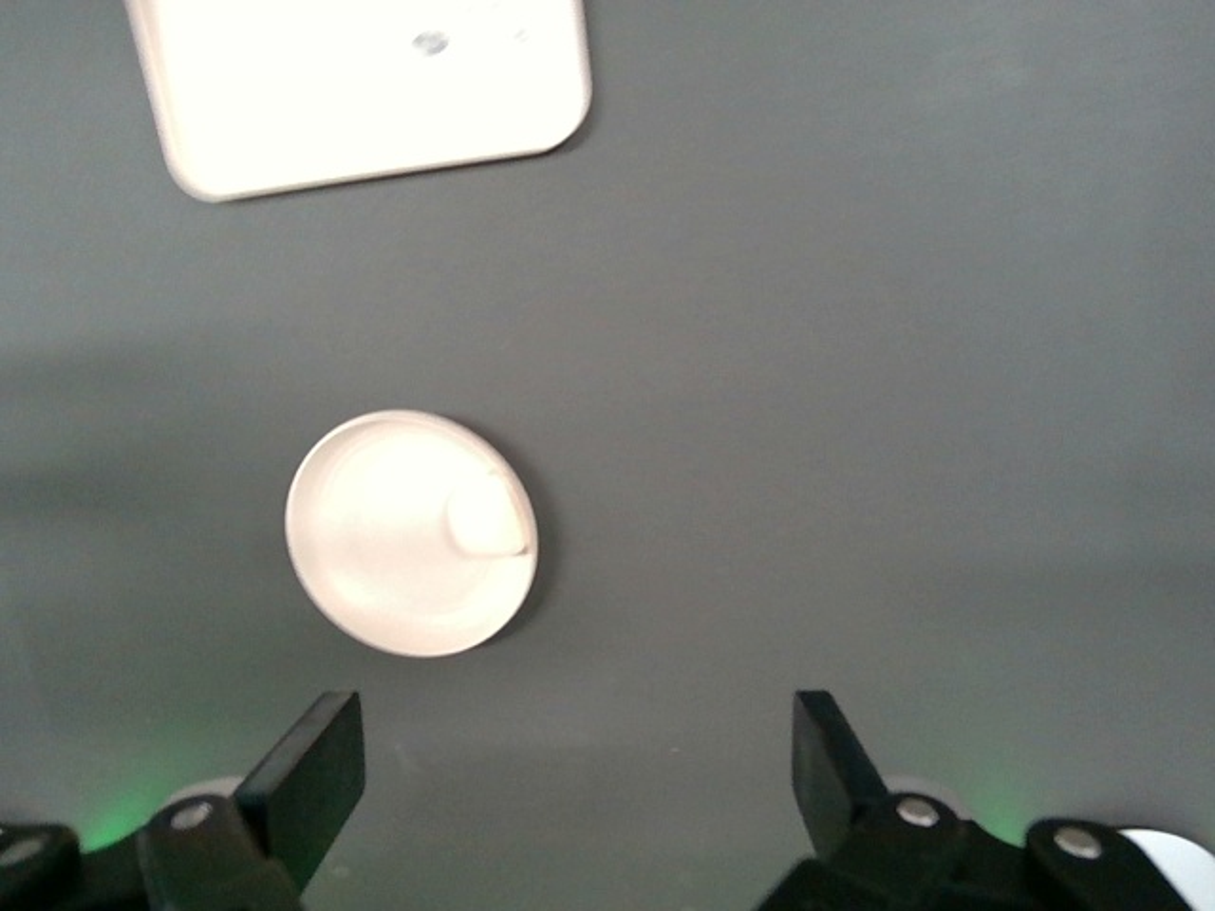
Could you tell me the width of the round cream plate, in cm? No need to be exact. Just the number. Answer: 20
In the actual world, the small off-white bun at (488, 517) is how far from the round cream plate at (390, 539), in cm? No need to be exact. Just the number. Answer: 9
Compare the depth of the printed rectangular tray and the round cream plate. Which is farther? Answer: round cream plate
